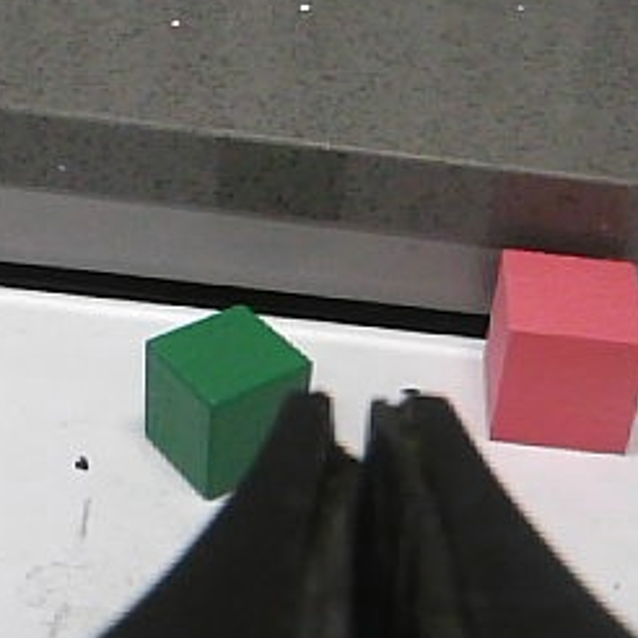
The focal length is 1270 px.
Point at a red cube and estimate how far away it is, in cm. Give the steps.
Location: (571, 343)
Endpoints: (557, 444), (580, 259)
Apparent size = √((580 − 557)² + (444 − 259)²) = 186 px
Actual size ≈ 8.0 cm
Distance = focal length × actual size ÷ apparent size = 1270 × 8.0 ÷ 186 = 54.6 cm
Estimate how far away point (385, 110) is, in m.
0.588
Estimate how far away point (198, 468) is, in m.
0.490
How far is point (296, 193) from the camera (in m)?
0.568
